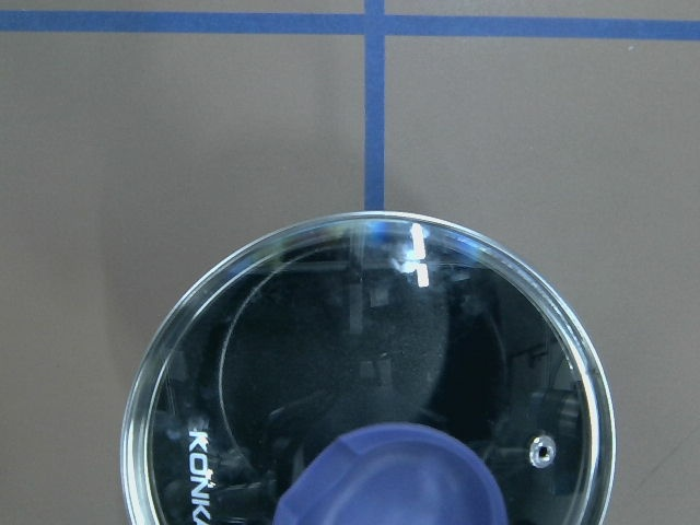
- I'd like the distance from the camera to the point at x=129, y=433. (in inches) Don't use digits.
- eight inches
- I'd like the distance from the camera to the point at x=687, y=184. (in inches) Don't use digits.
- eleven inches
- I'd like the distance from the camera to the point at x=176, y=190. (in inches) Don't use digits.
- ten inches
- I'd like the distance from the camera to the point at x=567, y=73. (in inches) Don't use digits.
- ten inches
